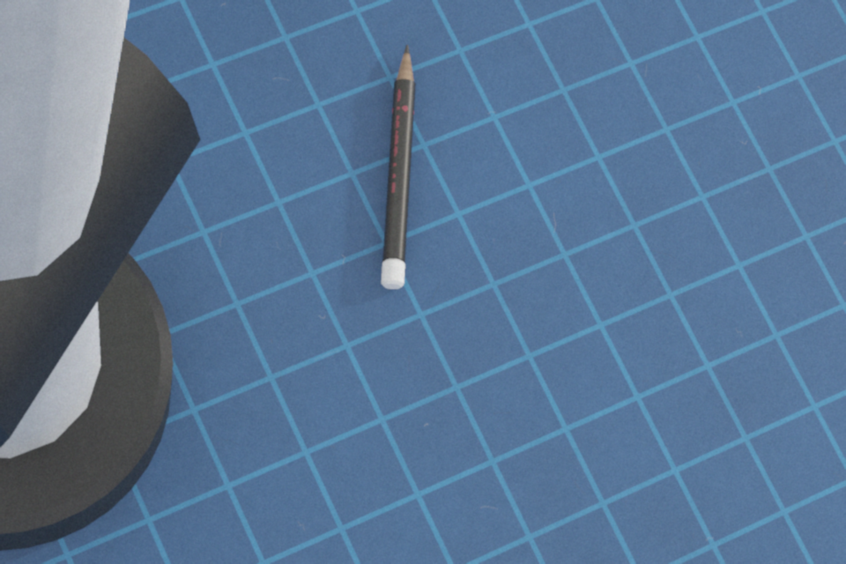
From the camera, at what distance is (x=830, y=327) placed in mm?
732

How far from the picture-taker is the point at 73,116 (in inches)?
15.67

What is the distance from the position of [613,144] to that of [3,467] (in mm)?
255

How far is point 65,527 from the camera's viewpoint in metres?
0.65

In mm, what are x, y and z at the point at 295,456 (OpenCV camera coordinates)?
(-44, 60, 690)

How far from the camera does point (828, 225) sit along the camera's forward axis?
745mm

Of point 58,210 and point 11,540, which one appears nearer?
point 58,210

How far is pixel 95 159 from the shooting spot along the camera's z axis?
1.491 feet

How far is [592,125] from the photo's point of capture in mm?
745

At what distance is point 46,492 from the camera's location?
0.64 meters

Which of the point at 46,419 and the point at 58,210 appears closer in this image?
the point at 58,210

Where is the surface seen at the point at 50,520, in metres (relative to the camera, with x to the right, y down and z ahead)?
(-0.119, 0.076, 0.639)

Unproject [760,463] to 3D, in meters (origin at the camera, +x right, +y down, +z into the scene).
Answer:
(0.120, 0.065, 0.712)

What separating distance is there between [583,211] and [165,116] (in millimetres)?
258

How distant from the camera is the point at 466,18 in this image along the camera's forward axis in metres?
0.75

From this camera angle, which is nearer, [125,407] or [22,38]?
[22,38]

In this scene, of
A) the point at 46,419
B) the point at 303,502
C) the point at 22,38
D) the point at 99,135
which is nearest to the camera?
the point at 22,38

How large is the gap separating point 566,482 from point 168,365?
5.74 inches

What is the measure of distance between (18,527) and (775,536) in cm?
26.1

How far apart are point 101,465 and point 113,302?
2.17 inches

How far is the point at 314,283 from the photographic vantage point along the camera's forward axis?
2.331 ft

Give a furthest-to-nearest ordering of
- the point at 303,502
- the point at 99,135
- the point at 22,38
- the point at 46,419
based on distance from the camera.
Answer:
the point at 303,502 > the point at 46,419 > the point at 99,135 > the point at 22,38
